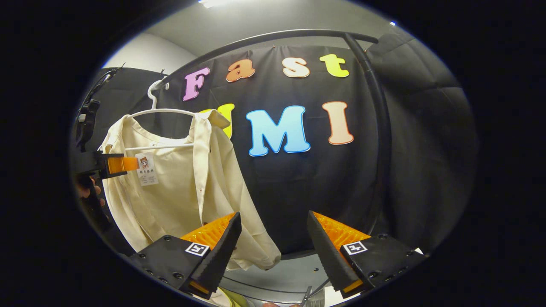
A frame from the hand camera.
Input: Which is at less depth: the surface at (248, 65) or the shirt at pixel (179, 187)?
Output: shirt at pixel (179, 187)
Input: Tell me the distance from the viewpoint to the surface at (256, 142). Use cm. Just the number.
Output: 85.1
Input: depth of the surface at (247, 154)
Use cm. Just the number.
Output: 87.8
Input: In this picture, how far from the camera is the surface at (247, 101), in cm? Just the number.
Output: 83.5
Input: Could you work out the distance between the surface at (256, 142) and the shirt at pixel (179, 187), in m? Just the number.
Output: 0.621
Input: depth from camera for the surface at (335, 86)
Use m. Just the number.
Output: 0.804
